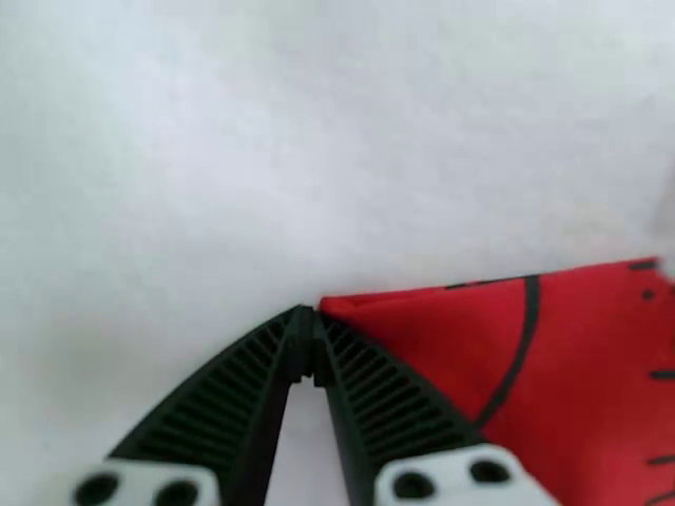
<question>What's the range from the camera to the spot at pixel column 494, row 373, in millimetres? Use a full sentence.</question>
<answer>The z-distance from the camera to the spot at pixel column 494, row 373 is 151 mm.</answer>
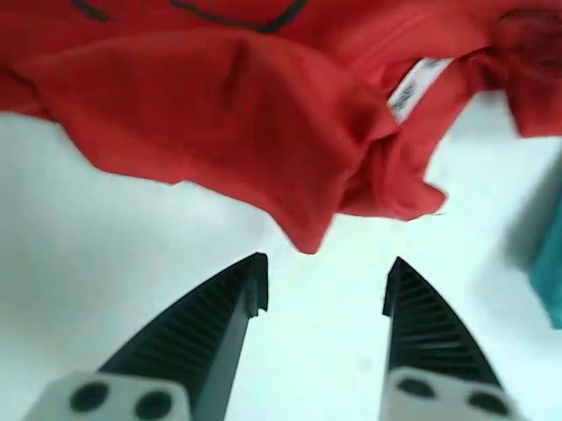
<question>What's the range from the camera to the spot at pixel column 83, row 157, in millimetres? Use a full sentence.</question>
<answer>The z-distance from the camera to the spot at pixel column 83, row 157 is 171 mm.</answer>
